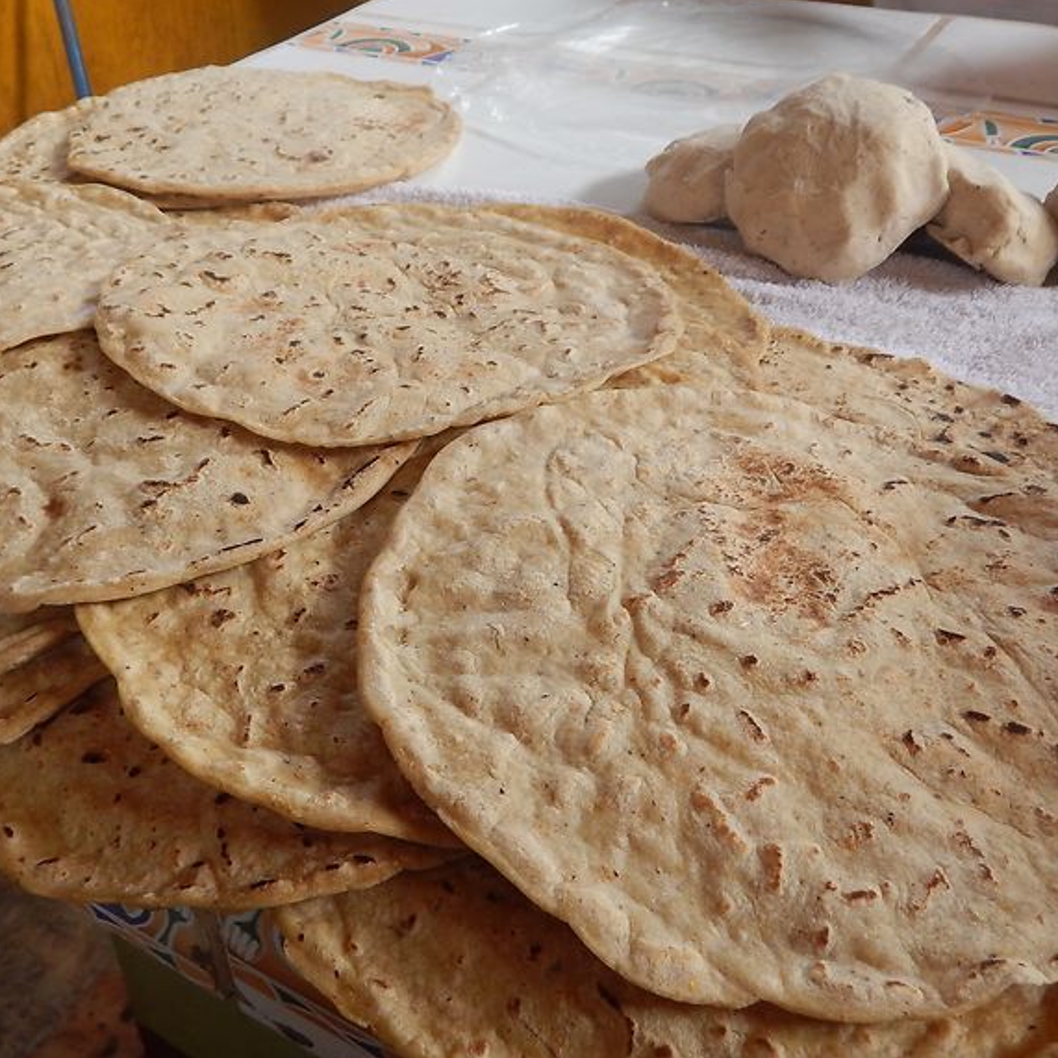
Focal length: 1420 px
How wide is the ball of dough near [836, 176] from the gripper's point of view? ~11 cm
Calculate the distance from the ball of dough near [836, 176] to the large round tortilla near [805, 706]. ~34 cm
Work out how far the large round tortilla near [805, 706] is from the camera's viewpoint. ~45 cm
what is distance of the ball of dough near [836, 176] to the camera ~69 cm
